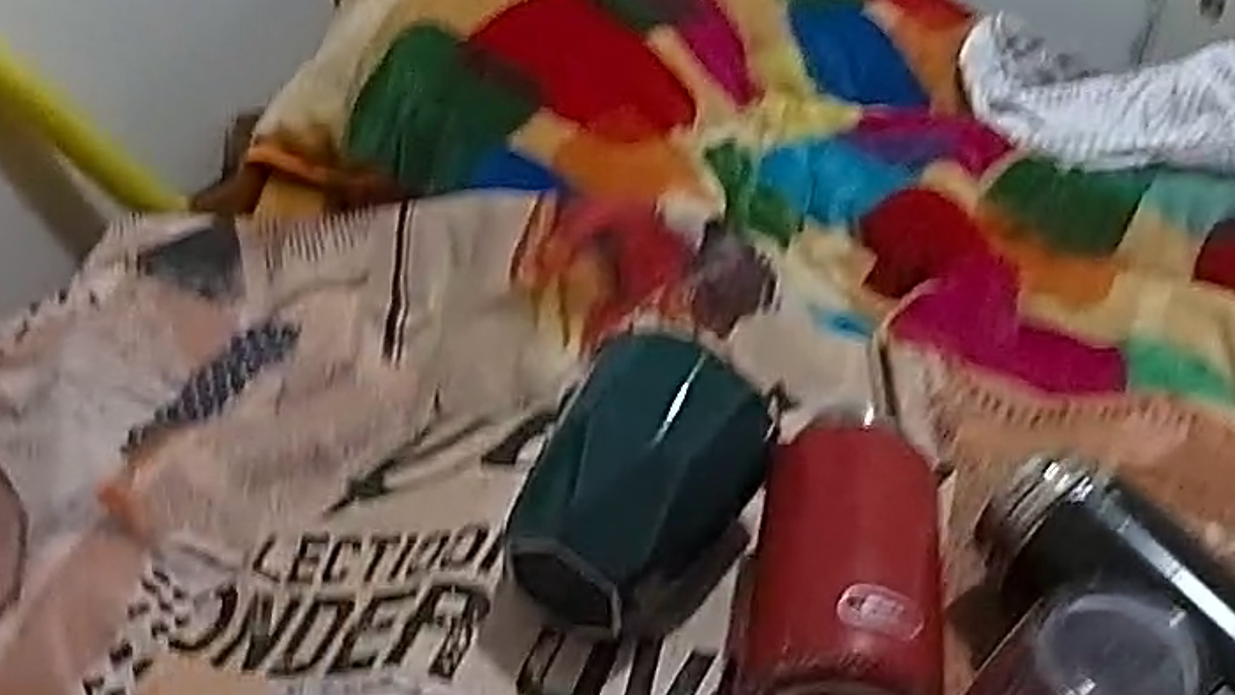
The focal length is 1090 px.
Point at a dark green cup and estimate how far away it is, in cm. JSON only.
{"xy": [627, 491], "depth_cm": 33.0}
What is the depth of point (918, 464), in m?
0.354
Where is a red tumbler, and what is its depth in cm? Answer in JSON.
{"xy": [842, 614], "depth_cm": 29.4}
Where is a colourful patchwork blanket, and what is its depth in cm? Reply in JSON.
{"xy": [777, 112], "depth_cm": 93.1}
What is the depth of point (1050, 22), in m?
2.036
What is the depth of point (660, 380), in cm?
35.1
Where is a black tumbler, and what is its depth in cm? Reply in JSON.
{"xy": [1130, 553], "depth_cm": 31.5}
